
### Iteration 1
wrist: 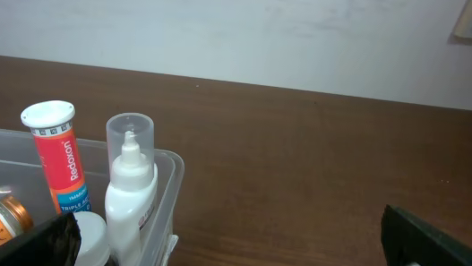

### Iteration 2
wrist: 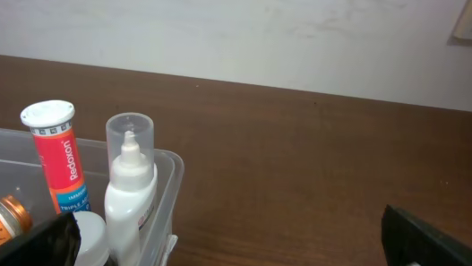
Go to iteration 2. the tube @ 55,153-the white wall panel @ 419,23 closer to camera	The tube.
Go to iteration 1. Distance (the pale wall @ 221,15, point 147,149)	439 mm.
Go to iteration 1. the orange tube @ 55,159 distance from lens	203 mm.
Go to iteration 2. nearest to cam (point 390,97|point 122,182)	Point 122,182.
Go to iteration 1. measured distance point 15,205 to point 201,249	175 mm.
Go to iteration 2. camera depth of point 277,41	578 mm.
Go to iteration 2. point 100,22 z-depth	585 mm.
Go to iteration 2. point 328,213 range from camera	340 mm.
